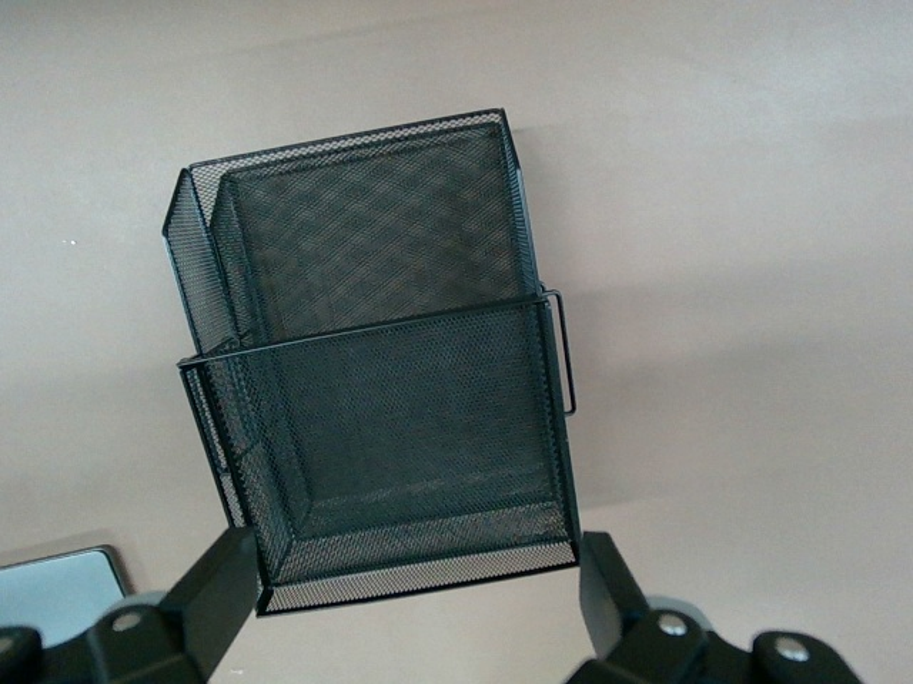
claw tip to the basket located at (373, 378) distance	0.365 m
